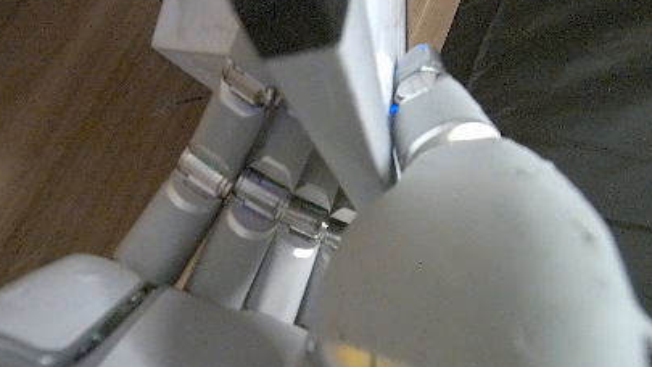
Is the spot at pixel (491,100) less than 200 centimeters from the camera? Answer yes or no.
Yes.
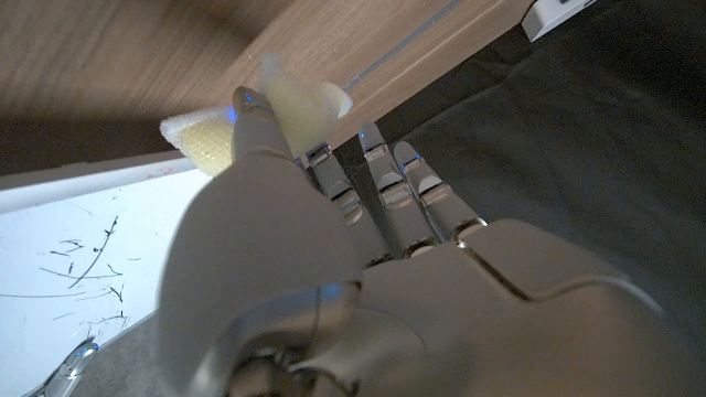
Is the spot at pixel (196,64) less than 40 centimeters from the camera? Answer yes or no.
Yes.
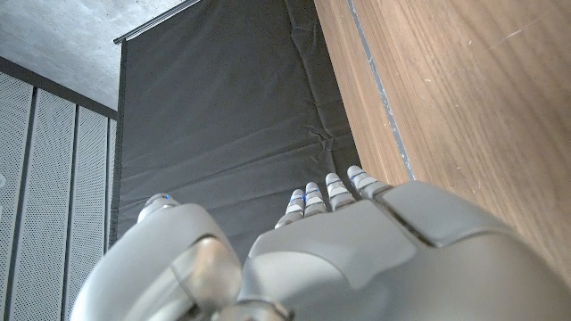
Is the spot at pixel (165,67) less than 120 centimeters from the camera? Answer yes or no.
Yes.
